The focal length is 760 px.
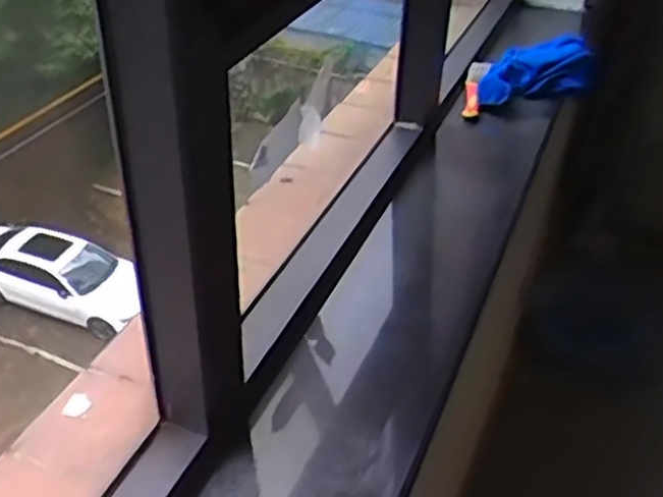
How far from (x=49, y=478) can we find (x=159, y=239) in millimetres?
255

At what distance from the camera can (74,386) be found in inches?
27.84

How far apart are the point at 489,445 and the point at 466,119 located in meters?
1.559

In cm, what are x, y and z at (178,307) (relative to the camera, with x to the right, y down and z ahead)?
(-10.7, 4.1, 53.4)

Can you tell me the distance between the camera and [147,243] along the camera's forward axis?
508 mm

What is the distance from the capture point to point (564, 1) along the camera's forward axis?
187.4 cm

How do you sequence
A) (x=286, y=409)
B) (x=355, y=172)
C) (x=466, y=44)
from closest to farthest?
1. (x=286, y=409)
2. (x=355, y=172)
3. (x=466, y=44)

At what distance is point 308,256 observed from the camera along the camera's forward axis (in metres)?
1.040

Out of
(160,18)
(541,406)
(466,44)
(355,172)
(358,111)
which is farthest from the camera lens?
(541,406)

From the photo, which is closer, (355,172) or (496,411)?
(355,172)

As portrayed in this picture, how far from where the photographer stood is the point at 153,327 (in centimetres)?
54.9

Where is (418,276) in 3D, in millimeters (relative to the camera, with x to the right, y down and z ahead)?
(93, 30, 819)

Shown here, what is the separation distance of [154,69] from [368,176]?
23.97 inches

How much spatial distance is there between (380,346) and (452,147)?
48.4cm

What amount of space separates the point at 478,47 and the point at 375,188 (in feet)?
2.229

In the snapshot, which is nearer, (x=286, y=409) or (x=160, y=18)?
(x=160, y=18)

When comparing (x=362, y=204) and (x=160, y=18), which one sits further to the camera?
(x=362, y=204)

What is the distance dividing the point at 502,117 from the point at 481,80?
0.074m

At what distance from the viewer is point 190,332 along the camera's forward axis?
548 mm

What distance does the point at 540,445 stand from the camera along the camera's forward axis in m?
2.393

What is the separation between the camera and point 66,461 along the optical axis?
2.097 feet

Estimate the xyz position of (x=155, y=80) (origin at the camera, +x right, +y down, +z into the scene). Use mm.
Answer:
(-100, -95, 432)

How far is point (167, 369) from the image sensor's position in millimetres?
569
